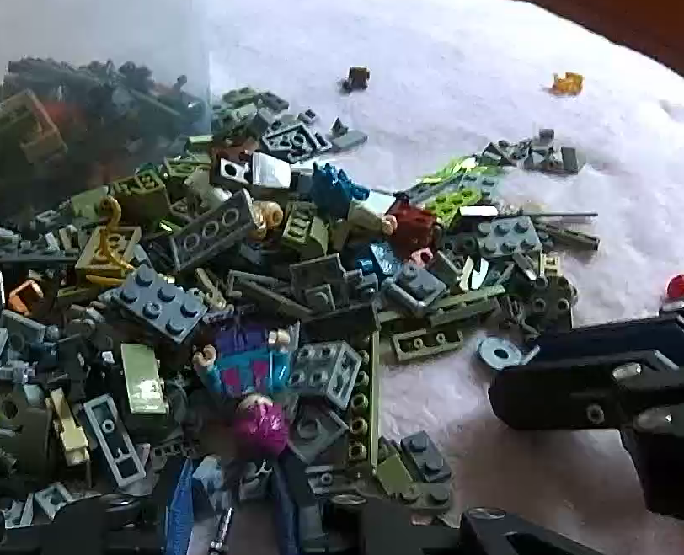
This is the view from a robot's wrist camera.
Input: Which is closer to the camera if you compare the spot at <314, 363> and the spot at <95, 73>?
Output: The spot at <314, 363>.
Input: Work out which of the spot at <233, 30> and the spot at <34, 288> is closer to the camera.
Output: The spot at <34, 288>.
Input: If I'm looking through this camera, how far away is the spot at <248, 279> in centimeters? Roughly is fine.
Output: About 20 cm.
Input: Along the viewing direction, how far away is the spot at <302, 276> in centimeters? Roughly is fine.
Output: About 20 cm.
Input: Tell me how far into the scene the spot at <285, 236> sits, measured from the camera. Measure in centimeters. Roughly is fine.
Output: About 20 cm.
